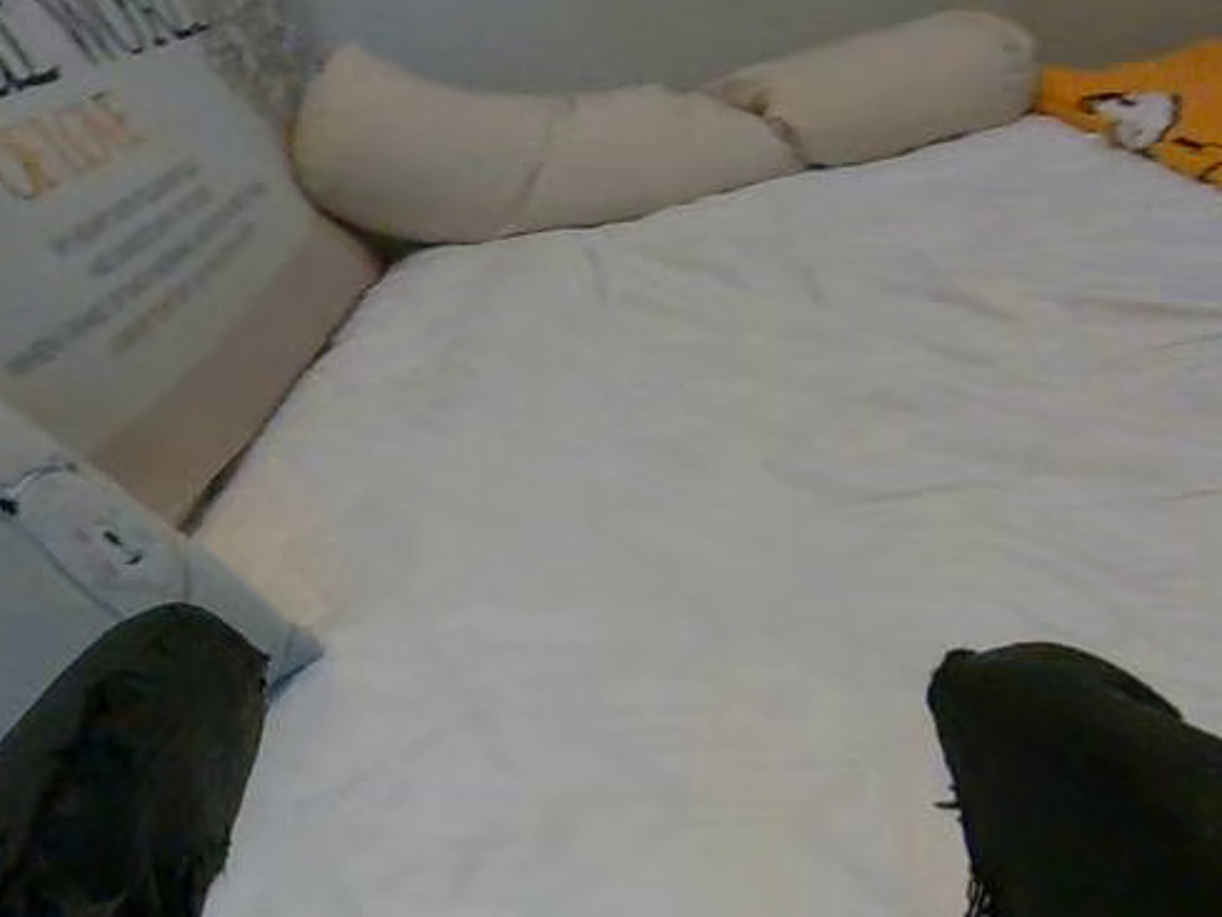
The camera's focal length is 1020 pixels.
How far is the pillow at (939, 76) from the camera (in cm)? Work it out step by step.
True size ≈ 25.6 cm
Endpoints: (773, 124), (1032, 50)
Size in pixels = sqrt((1032 - 773)^2 + (124 - 50)^2) = 269 px
Depth = focal length * true size / size in pixels = 1020 * 25.6 / 269 = 97.1 cm
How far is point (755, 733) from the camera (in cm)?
37.9
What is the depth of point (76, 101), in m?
0.66
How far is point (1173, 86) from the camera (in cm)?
89.7
